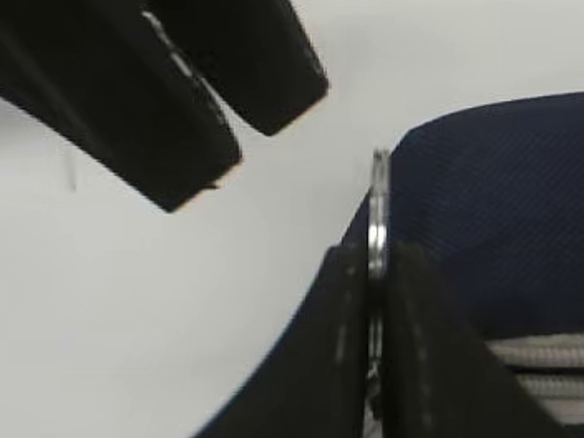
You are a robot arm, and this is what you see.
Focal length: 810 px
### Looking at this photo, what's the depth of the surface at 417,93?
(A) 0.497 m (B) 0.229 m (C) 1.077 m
(A)

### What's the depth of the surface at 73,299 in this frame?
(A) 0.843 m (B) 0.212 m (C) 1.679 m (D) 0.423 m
(D)

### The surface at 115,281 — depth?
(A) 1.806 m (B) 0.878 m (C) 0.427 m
(C)

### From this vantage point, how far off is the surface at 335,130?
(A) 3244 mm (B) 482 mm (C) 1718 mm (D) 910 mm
(B)

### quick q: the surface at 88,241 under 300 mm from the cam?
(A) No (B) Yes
(A)

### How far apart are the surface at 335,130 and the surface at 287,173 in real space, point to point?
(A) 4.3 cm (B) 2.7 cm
(A)

